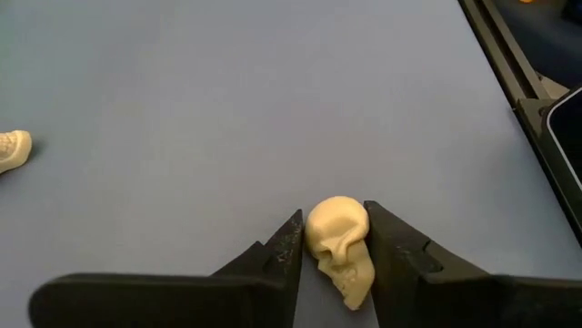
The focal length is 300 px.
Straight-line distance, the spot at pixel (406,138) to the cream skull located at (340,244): 2.8 inches.
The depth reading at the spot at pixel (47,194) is 4.6 inches.
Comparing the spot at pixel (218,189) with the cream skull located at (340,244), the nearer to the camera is the cream skull located at (340,244).
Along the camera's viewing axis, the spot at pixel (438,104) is 5.9 inches out.
